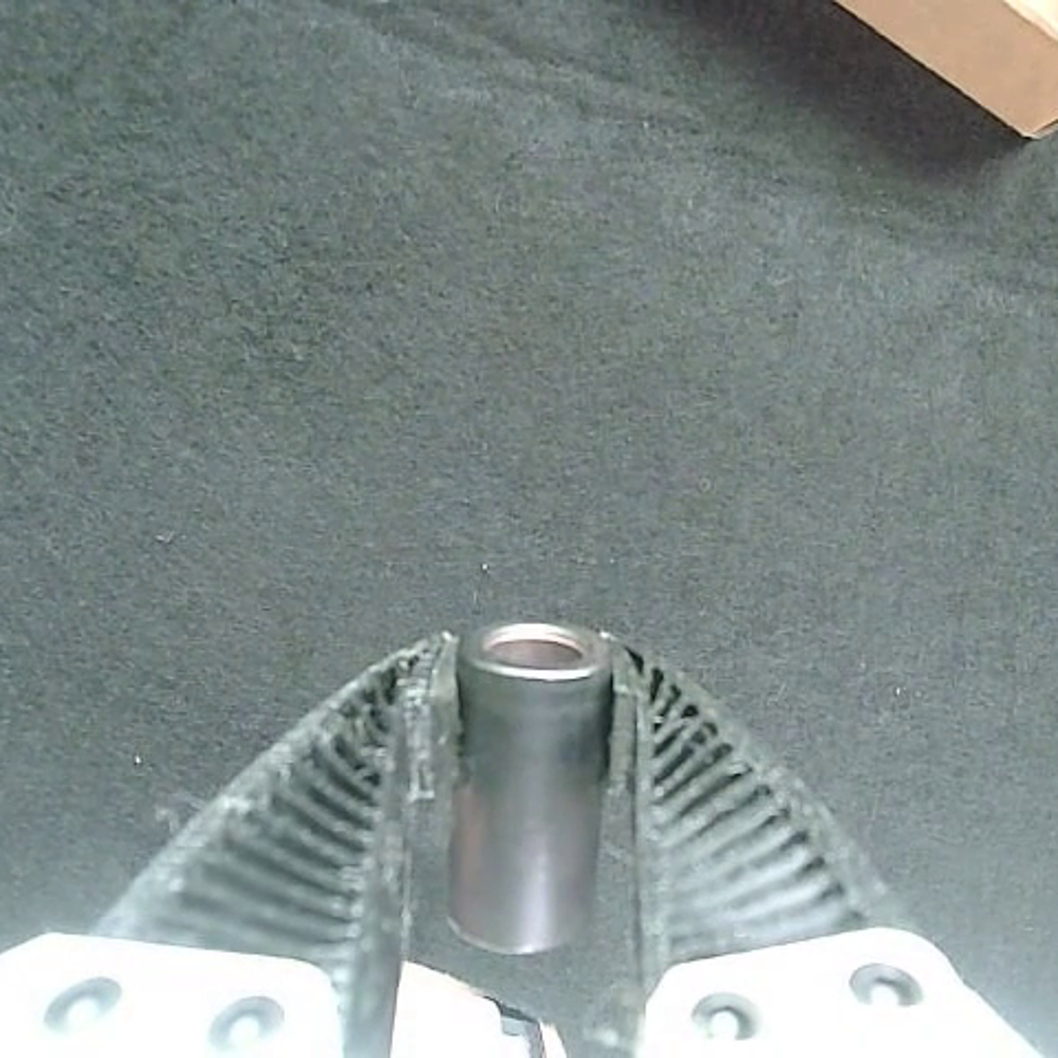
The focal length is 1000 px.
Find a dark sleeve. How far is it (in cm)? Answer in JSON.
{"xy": [525, 805], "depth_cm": 12.2}
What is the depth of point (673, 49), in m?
0.247
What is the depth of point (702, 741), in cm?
10.8
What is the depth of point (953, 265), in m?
0.253
